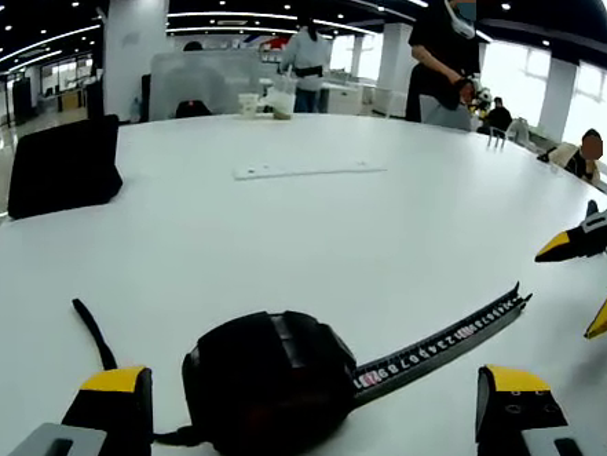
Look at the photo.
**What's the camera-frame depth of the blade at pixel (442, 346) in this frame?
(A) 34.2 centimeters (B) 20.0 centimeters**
(B) 20.0 centimeters

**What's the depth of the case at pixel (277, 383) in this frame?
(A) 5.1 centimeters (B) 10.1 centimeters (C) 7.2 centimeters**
(B) 10.1 centimeters

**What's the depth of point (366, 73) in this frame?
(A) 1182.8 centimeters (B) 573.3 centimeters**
(B) 573.3 centimeters

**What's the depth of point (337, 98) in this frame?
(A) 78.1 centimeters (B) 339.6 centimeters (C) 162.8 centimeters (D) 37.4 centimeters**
(B) 339.6 centimeters

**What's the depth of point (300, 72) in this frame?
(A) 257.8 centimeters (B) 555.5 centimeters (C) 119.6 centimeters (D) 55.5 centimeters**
(A) 257.8 centimeters

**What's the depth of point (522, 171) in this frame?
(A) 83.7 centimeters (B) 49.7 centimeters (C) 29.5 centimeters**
(A) 83.7 centimeters

